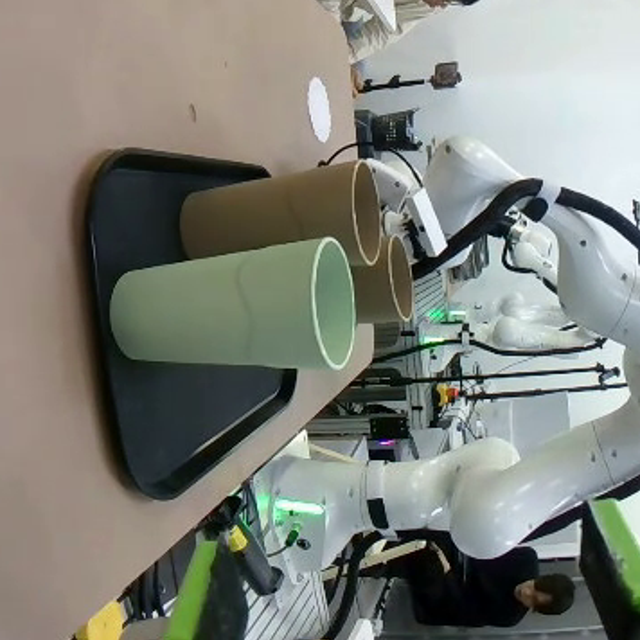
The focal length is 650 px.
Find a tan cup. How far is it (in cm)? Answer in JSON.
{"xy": [319, 202], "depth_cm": 49.4}
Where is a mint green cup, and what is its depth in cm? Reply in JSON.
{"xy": [275, 304], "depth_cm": 38.5}
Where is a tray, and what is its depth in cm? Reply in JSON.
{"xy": [180, 416], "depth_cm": 51.0}
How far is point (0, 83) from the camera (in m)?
0.311
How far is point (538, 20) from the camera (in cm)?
329.5
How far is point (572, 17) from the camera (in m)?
3.274
